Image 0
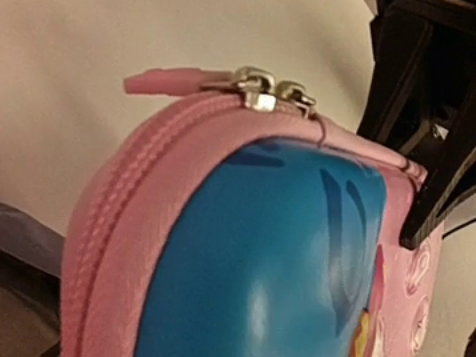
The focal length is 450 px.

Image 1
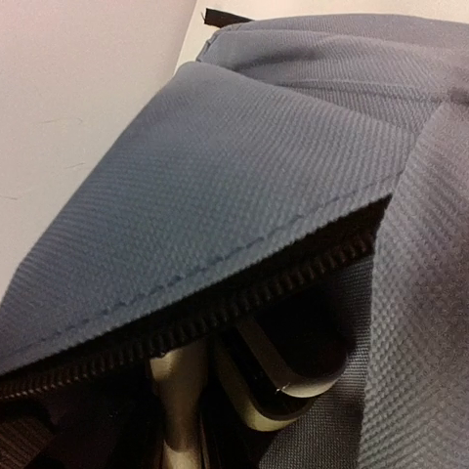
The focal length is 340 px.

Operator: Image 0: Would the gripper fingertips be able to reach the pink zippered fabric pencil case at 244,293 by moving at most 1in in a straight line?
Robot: No.
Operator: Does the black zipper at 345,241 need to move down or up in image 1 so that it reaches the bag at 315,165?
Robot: Up.
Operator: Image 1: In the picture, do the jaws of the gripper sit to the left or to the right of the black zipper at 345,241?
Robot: Left.
